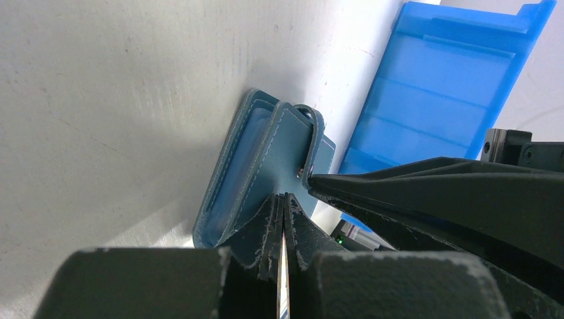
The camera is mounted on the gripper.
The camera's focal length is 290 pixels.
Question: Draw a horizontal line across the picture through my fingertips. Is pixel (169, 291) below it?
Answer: yes

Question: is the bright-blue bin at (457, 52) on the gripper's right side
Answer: yes

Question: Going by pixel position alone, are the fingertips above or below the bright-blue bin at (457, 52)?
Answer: below

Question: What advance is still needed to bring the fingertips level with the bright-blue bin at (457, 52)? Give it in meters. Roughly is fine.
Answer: approx. 0.16m

